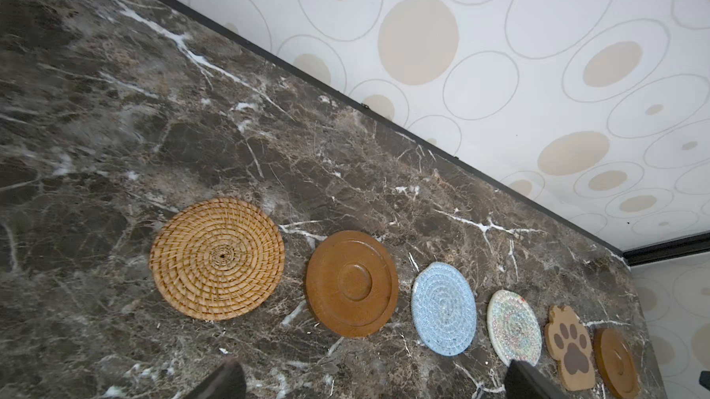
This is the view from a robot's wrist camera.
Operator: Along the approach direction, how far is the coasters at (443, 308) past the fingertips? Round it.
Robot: ~20 cm
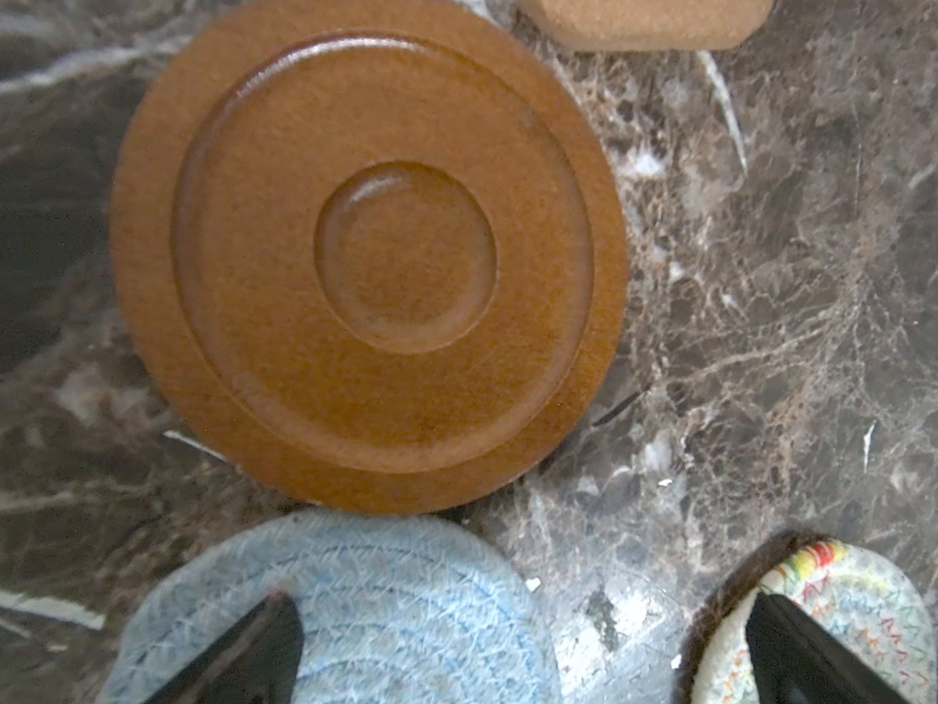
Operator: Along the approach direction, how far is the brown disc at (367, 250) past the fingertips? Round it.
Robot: ~4 cm
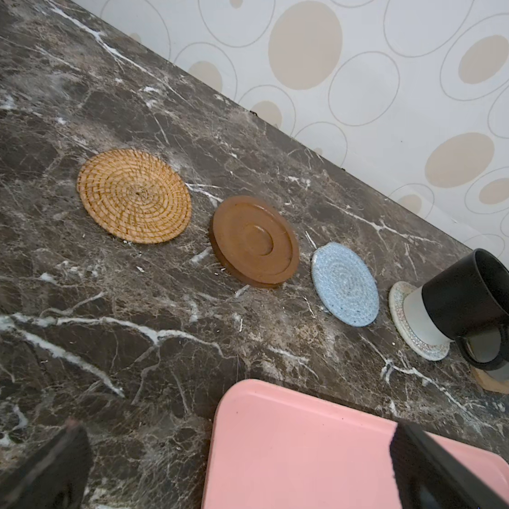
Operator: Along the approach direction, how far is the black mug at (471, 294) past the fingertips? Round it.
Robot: ~22 cm
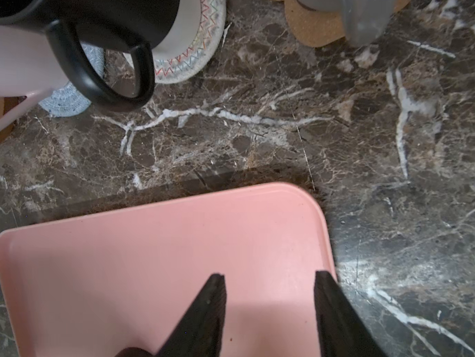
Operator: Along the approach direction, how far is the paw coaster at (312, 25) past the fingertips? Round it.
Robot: ~12 cm
